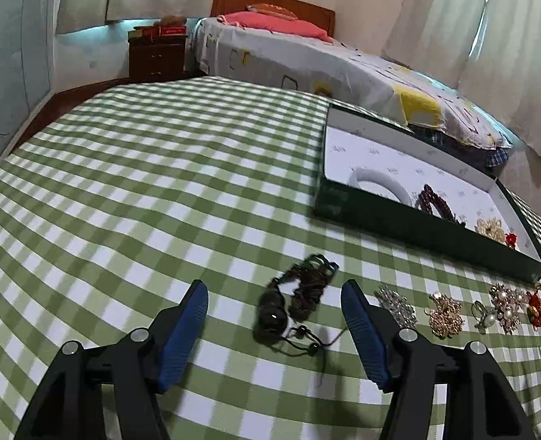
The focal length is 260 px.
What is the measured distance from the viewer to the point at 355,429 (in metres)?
0.09

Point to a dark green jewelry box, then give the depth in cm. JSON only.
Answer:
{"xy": [421, 227], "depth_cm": 18.1}

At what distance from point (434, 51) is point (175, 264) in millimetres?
2136

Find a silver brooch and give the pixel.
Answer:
[396,308]

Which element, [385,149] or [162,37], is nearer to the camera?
[385,149]

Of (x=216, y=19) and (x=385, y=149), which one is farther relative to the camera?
(x=216, y=19)

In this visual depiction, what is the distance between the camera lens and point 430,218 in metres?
0.17

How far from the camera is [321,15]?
2048 millimetres

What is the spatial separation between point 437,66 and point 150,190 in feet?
6.77

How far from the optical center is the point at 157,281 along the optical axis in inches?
5.30

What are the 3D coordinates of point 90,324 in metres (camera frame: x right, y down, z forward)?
(-0.098, 0.056, 0.105)

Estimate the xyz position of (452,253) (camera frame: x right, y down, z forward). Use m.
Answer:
(0.167, 0.031, 0.191)

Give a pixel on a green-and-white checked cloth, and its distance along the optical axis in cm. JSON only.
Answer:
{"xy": [131, 202], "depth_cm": 17.5}

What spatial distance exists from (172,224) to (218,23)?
2.06m

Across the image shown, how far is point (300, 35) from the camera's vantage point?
5.423 feet

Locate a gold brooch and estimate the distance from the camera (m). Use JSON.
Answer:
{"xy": [445, 318], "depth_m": 0.139}

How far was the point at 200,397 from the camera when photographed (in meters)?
0.10

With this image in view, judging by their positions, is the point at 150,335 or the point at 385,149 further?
the point at 385,149

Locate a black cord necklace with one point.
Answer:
[296, 302]

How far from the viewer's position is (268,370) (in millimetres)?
111

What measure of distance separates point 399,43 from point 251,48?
57.71 inches

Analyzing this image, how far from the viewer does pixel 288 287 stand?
0.15 meters
